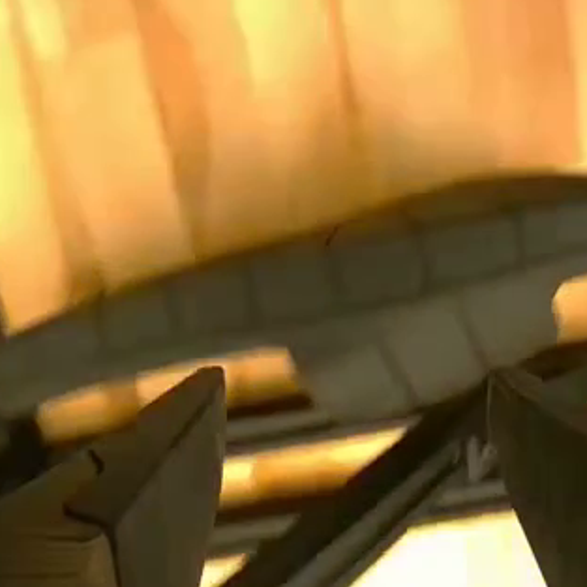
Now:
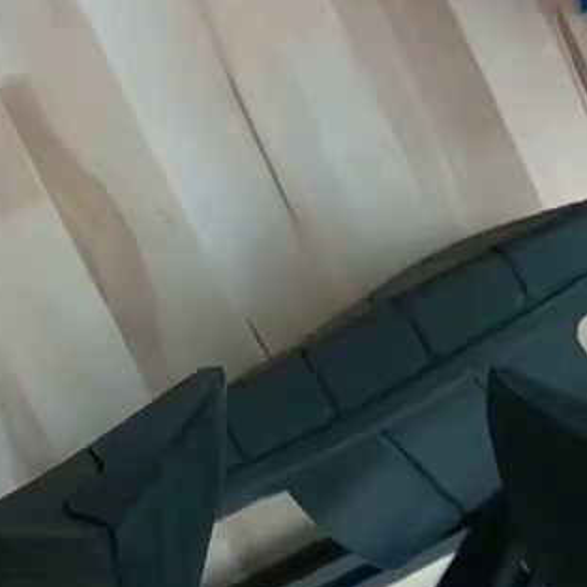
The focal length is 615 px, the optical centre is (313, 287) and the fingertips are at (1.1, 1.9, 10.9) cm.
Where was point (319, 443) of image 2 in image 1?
[320, 320]
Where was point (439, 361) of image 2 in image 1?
[433, 288]
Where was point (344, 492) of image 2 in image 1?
[328, 362]
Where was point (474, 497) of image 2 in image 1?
[432, 395]
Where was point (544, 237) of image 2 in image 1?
[555, 210]
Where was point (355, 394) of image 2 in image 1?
[355, 293]
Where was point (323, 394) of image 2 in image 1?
[332, 284]
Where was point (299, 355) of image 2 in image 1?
[323, 242]
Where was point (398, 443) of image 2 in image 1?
[382, 338]
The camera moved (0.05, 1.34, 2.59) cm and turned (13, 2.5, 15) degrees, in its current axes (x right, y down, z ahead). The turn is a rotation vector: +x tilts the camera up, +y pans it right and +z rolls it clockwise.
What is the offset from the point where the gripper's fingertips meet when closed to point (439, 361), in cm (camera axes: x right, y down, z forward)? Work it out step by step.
Same point in image 1: (433, 288)
Lens distortion: small
Corrected for the turn = (433, 288) rotated by (-13, -2.5, -15) degrees = (422, 399)
Shift in y = 399 - 361 = 38 px
Pixels from centre = 399 - 287 = 112 px
Depth = (focal length · move down - pixels from centre · move ahead) / shift = (615 · 1.34 - 112 · 2.59) / 38 = (824.1 - 290.08) / 38 = 534.02 / 38 = 14.1 cm
Right of the camera = (x - centre x) · depth / focal length = (439 - 313) · 14.1 / 615 = 2.9 cm
Down from the camera = (y - centre y) · depth / focal length = (361 - 287) · 14.1 / 615 = 1.7 cm
From the fingertips = (right, down, depth) - fingertips = (2.9, 1.7, 14.1) - (1.1, 1.9, 10.9) = (1.8, -0.2, 3.2) cm
Between the fingers? no
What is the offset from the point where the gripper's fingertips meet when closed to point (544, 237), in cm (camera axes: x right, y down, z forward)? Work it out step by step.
Same point in image 1: (555, 210)
Lens distortion: small
Corrected for the turn = (555, 210) rotated by (-13, -2.5, -15) degrees = (512, 294)
Shift in y = 294 - 237 = 57 px
Pixels from centre = 294 - 287 = 7 px
Depth = (focal length · move down - pixels from centre · move ahead) / shift = (615 · 1.34 - 7 · 2.59) / 57 = (824.1 - 18.13) / 57 = 805.97 / 57 = 14.1 cm
Right of the camera = (x - centre x) · depth / focal length = (544 - 313) · 14.1 / 615 = 5.3 cm
Down from the camera = (y - centre y) · depth / focal length = (237 - 287) · 14.1 / 615 = -1.1 cm
From the fingertips = (right, down, depth) - fingertips = (5.3, -1.1, 14.1) - (1.1, 1.9, 10.9) = (4.2, -3.0, 3.2) cm
Between the fingers? no
